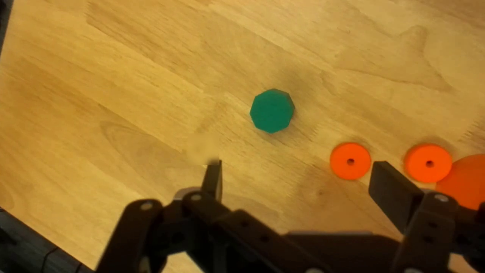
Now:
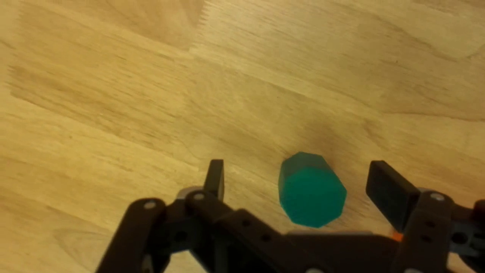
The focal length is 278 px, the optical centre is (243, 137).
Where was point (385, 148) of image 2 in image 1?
[333, 93]
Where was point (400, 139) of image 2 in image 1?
[344, 88]
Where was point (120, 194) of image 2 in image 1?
[148, 102]
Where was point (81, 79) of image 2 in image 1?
[134, 17]
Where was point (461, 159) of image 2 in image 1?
[385, 108]
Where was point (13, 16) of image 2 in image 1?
out of view
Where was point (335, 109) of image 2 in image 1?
[302, 60]
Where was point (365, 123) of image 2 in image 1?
[321, 73]
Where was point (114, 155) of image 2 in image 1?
[148, 74]
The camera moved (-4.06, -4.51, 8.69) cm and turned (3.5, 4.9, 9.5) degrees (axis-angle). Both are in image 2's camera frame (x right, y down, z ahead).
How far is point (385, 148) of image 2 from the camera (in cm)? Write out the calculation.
In image 1: (333, 93)
Lens distortion: small
Without the rotation = (333, 93) rotated by (-3.5, -4.9, -9.5) degrees = (300, 99)
Disparity in x = 300 - 385 = -85 px
Pixels from centre = 300 - 243 = 57 px
Depth = (focal length · move right - pixels from centre · move ahead) / disparity = (278 · (-4.06) - 57 · 8.69) / (-85) = (-1128.68 - 495.33) / (-85) = -1624.01 / (-85) = 19.1 cm
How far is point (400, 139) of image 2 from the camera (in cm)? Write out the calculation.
In image 1: (344, 88)
Lens distortion: small
Without the rotation = (344, 88) rotated by (-3.5, -4.9, -9.5) degrees = (309, 93)
Disparity in x = 309 - 400 = -91 px
Pixels from centre = 309 - 243 = 66 px
Depth = (focal length · move right - pixels from centre · move ahead) / disparity = (278 · (-4.06) - 66 · 8.69) / (-91) = (-1128.68 - 573.54) / (-91) = -1702.22 / (-91) = 18.7 cm
